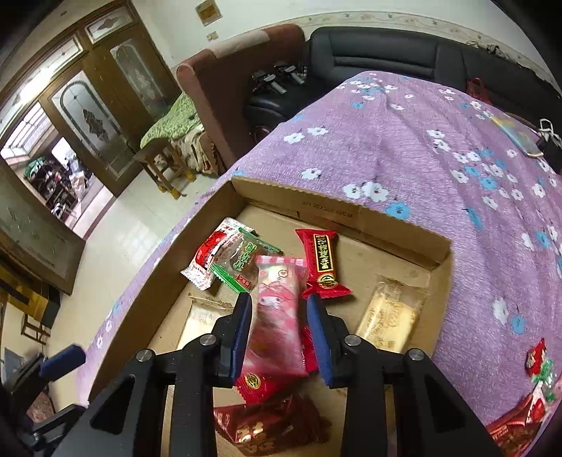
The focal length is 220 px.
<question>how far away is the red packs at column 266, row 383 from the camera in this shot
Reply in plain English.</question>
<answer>113mm or so.</answer>
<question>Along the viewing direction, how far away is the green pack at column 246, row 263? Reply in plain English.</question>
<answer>170mm from the camera.</answer>
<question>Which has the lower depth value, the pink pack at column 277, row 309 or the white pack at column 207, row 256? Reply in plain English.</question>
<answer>That's the pink pack.</answer>
